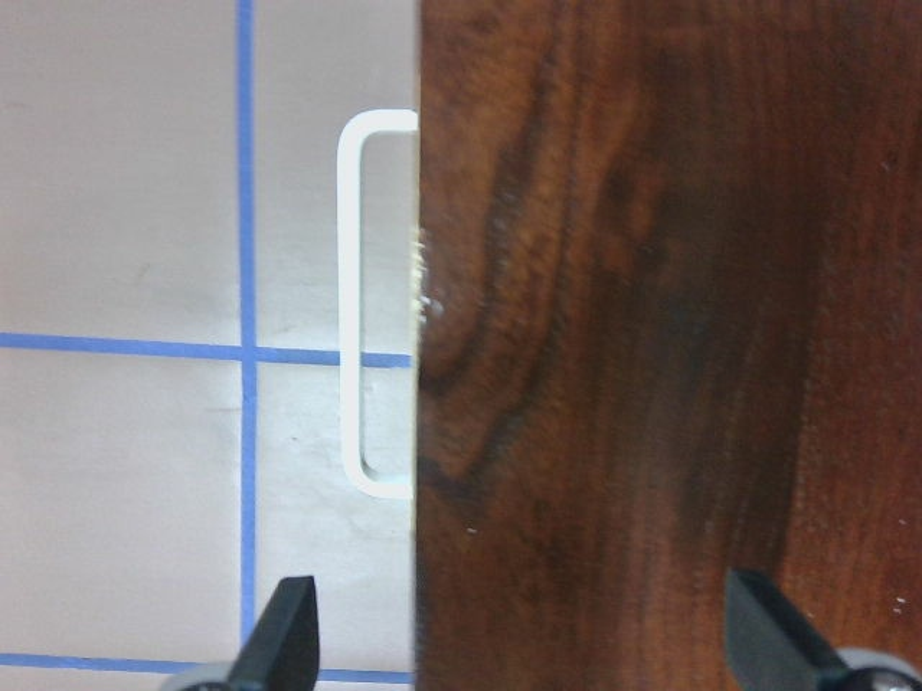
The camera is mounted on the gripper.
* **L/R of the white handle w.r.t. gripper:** left
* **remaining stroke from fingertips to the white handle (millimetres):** 302
